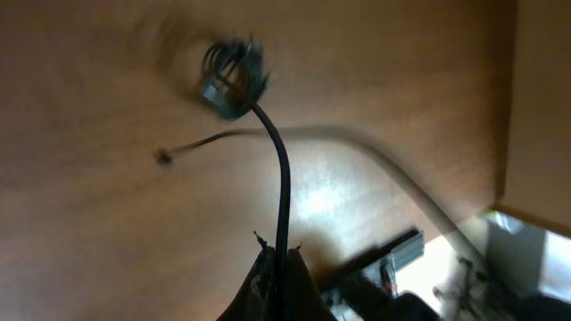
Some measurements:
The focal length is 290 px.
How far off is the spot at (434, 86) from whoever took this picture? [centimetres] 56.4 cm
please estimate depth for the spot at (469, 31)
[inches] 23.0 in
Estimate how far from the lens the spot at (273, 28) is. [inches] 15.4 in
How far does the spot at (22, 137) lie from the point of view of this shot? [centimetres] 29.0 cm
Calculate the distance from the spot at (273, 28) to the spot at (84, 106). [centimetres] 24.8 cm
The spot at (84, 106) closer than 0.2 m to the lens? no
